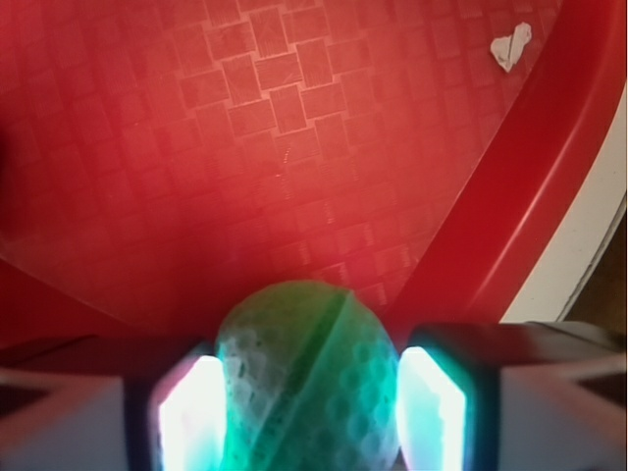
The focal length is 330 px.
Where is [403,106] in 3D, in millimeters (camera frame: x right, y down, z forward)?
(33, -42, 101)

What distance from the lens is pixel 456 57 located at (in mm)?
98

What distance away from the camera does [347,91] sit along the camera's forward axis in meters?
0.097

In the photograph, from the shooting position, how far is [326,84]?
96 mm

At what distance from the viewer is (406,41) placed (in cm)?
9.5

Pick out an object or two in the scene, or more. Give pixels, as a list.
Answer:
- green ball (308,379)
- red tray (511,205)

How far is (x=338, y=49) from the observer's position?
9.4 centimetres

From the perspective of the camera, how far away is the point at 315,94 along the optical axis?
0.096 meters

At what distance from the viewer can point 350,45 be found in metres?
0.094

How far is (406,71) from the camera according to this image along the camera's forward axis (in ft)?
0.321
